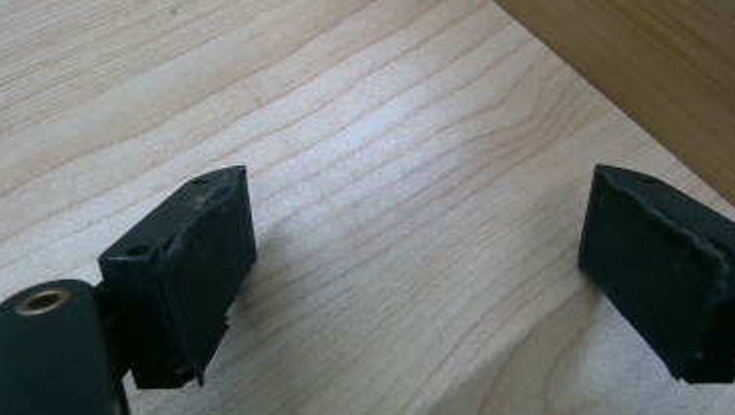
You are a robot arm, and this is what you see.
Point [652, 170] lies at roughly 0.11 metres from the camera.
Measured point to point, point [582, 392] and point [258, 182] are 0.09 metres apart.
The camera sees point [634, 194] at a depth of 0.08 metres.
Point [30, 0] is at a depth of 0.14 metres.
